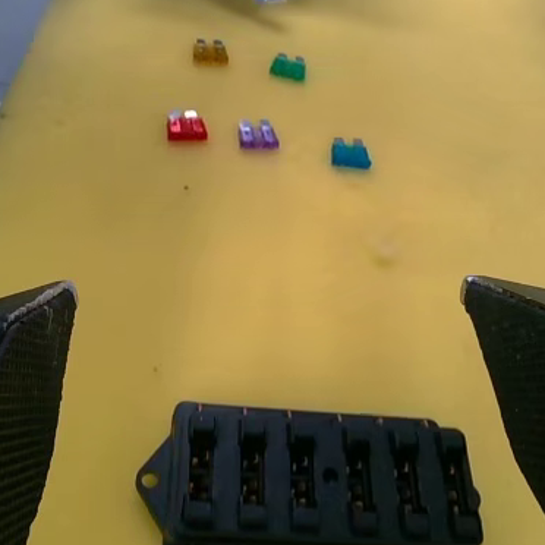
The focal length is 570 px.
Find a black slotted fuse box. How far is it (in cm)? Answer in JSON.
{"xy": [267, 492], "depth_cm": 16.1}
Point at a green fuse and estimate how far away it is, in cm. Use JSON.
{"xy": [286, 68], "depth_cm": 30.2}
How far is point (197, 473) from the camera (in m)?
0.163
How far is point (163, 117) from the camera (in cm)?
27.9
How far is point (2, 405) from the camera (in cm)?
6.9
